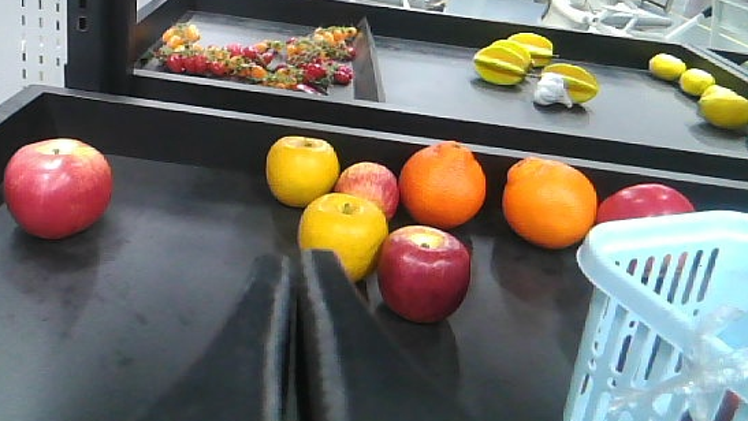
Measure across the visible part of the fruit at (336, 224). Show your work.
True span ≈ 7.7 cm
Endpoints: (308, 206), (378, 252)
Span in the image = sqrt((378 - 308)^2 + (252 - 206)^2) = 84 px
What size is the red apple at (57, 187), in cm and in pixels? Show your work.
True span ≈ 9.4 cm
Endpoints: (57, 138), (57, 238)
Span in the image = 238 - 138 = 100 px
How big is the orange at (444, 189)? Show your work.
True span ≈ 9.4 cm
Endpoints: (419, 149), (465, 222)
Span in the image = sqrt((465 - 419)^2 + (222 - 149)^2) = 86 px
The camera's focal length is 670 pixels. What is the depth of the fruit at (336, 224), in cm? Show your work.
Depth = focal length * true span / span in the image = 670 * 7.7 / 84 = 61.4 cm
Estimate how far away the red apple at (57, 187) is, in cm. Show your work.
Depth = focal length * true span / span in the image = 670 * 9.4 / 100 = 63.0 cm
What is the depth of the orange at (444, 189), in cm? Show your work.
Depth = focal length * true span / span in the image = 670 * 9.4 / 86 = 73.2 cm
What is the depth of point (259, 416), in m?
0.069
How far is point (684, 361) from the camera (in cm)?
37.4
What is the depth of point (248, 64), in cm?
116.6
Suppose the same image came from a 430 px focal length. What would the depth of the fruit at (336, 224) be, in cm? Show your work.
Depth = focal length * true span / span in the image = 430 * 7.7 / 84 = 39.4 cm
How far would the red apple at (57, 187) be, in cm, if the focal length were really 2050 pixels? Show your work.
Depth = focal length * true span / span in the image = 2050 * 9.4 / 100 = 192.7 cm
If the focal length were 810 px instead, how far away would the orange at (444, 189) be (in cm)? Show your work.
Depth = focal length * true span / span in the image = 810 * 9.4 / 86 = 88.5 cm
